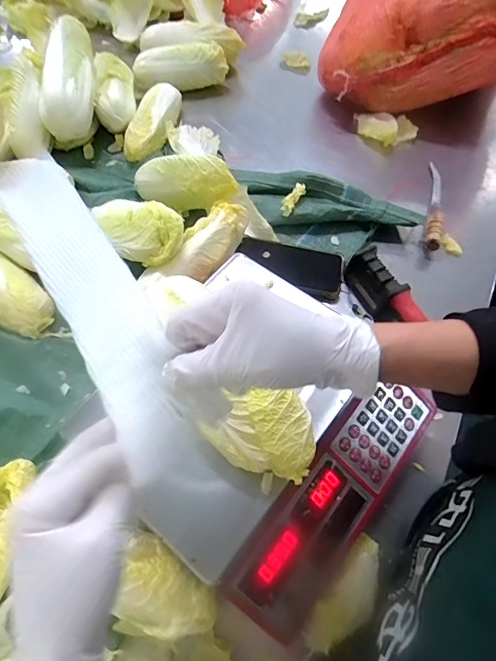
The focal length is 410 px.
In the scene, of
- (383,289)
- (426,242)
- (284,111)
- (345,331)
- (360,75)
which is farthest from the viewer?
(284,111)

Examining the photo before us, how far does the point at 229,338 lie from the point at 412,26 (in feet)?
2.465

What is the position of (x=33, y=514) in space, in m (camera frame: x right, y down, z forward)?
(-0.106, 0.091, 0.201)

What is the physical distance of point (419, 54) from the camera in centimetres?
69.6

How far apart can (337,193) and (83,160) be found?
481 millimetres

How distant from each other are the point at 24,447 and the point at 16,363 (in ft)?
0.376

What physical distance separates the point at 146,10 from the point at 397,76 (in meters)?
0.639

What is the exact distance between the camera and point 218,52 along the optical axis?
81.7cm

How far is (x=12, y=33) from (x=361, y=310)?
3.529 feet

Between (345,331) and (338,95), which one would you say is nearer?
(345,331)

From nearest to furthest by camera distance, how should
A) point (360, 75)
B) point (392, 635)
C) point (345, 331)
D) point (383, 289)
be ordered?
1. point (345, 331)
2. point (392, 635)
3. point (383, 289)
4. point (360, 75)

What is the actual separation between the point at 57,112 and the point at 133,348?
24.39 inches

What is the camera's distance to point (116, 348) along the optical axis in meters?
0.247

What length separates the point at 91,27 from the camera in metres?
0.996

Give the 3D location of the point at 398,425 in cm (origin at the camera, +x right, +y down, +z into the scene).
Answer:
(17.0, 10.8, 46.0)

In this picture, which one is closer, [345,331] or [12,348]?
[345,331]

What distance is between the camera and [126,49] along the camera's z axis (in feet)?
3.124

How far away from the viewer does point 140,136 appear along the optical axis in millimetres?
727

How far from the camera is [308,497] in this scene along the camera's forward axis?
1.371 ft

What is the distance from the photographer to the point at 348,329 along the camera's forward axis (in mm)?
240

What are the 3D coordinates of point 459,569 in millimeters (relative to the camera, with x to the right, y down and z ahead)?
(116, 131, 223)

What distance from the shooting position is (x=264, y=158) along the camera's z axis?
0.783 metres
